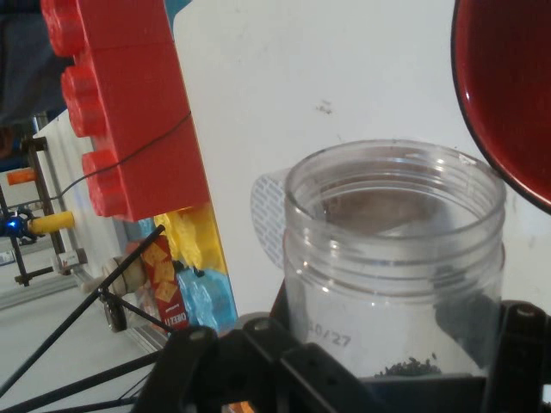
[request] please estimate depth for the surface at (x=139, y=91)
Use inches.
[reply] About 35.0 inches.
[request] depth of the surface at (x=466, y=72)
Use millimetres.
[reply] It's roughly 249 millimetres from the lens.
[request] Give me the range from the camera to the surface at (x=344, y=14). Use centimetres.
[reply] The depth is 39.7 centimetres.
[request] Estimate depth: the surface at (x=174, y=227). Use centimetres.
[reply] Estimated at 105.4 centimetres.
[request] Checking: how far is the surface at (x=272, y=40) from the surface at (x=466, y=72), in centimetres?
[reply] It comes to 27.2 centimetres.
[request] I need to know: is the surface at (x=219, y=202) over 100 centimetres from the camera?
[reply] No.
